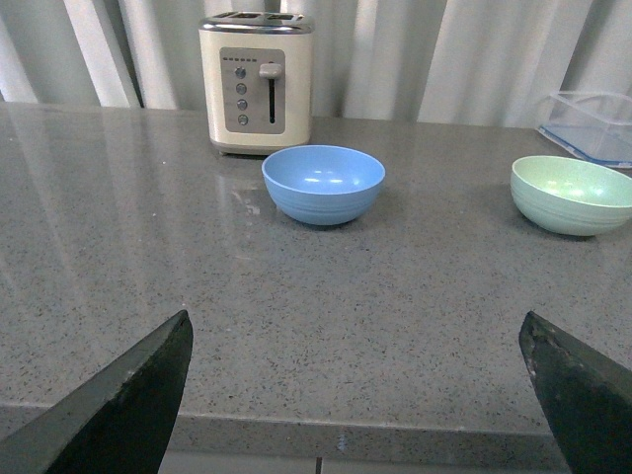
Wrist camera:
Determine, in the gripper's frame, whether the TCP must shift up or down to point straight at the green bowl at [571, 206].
Down.
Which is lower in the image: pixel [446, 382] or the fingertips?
Pixel [446, 382].
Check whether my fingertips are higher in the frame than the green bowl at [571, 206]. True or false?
False.
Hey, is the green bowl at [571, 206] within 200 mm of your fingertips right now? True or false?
False.
